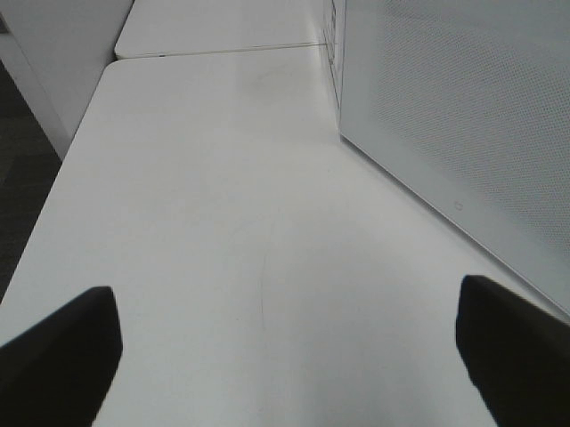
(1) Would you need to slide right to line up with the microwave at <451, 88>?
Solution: Yep.
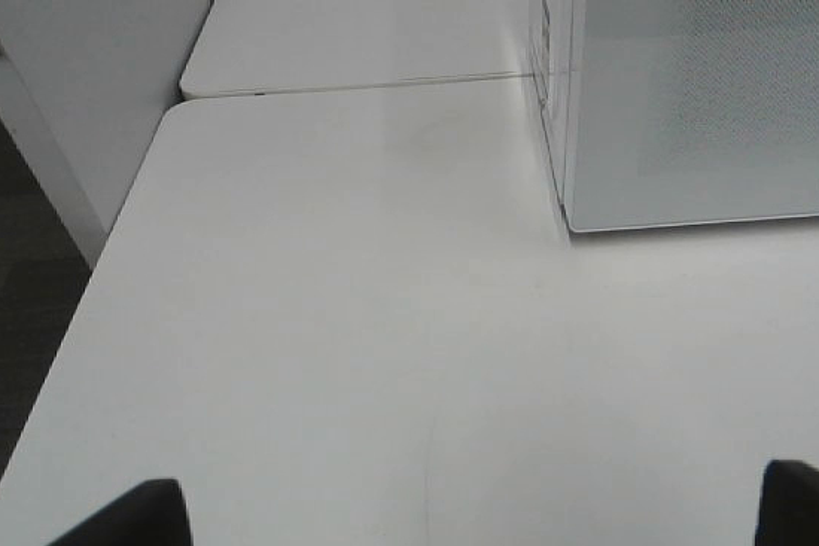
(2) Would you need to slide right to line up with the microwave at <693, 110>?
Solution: Yep.
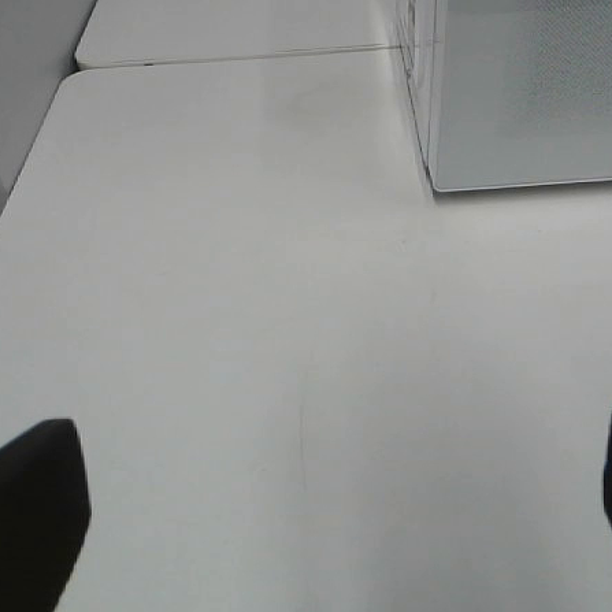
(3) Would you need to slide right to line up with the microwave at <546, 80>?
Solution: Yep.
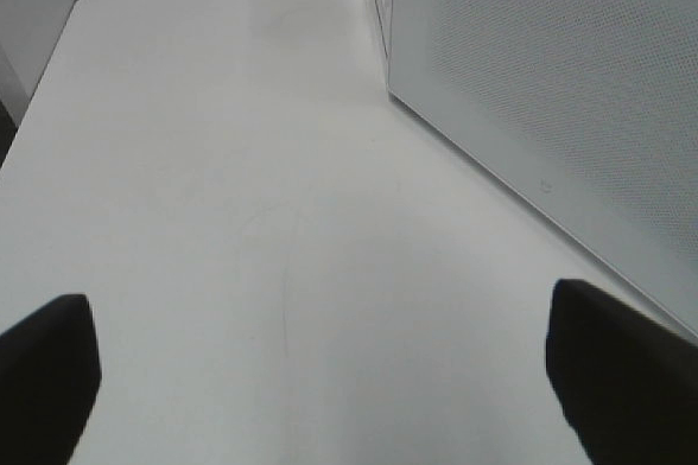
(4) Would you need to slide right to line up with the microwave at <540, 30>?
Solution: Yep.
